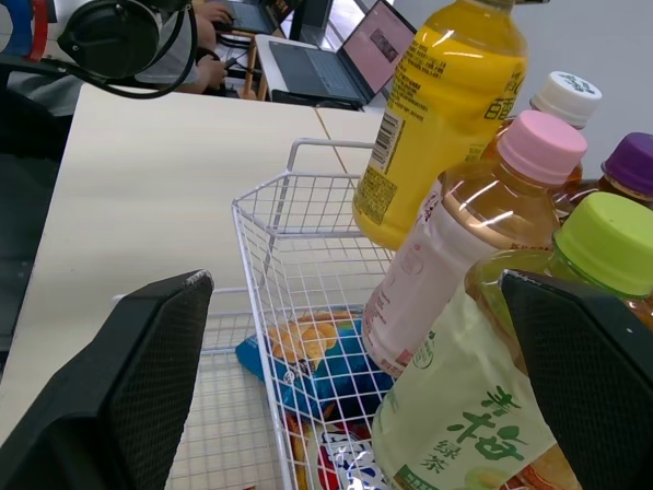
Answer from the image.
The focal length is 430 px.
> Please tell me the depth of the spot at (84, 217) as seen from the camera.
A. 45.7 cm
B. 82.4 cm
A.
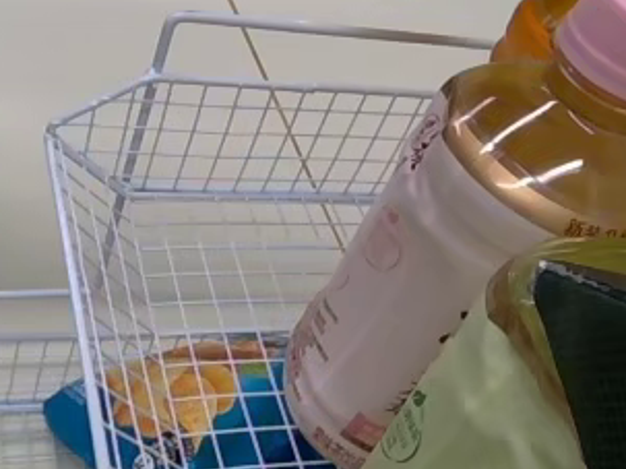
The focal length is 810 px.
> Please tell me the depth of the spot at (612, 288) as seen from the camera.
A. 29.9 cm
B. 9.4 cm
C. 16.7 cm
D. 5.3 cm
B.
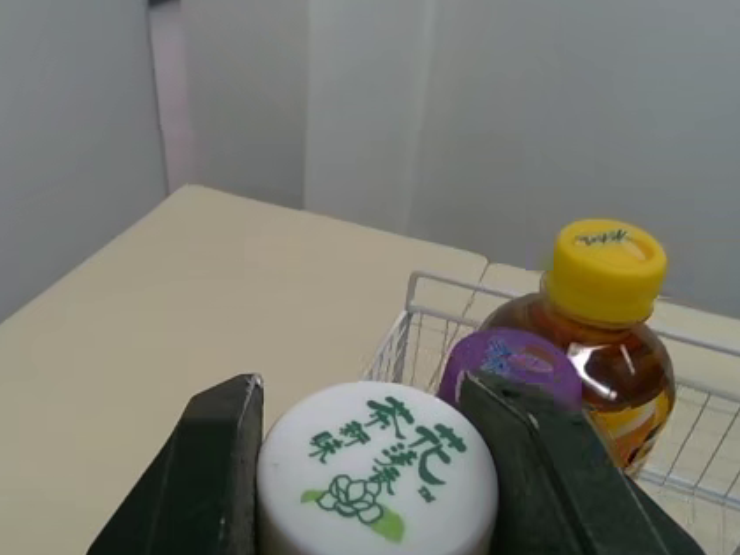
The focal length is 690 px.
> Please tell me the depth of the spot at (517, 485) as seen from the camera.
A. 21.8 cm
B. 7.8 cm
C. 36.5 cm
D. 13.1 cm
B.
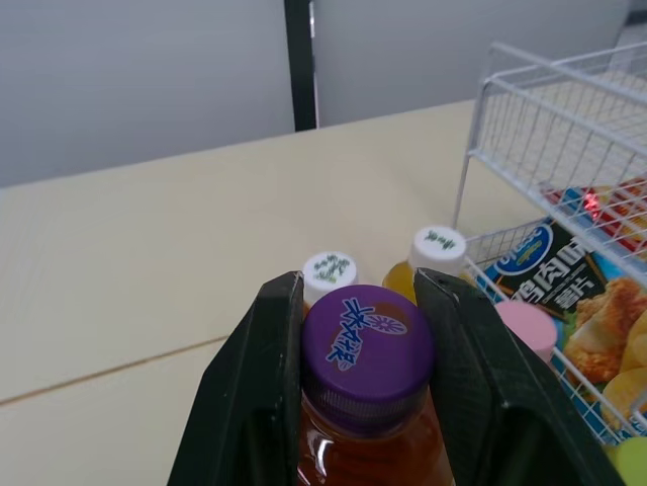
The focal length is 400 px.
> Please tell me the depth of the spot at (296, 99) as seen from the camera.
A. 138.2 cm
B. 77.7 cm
B.
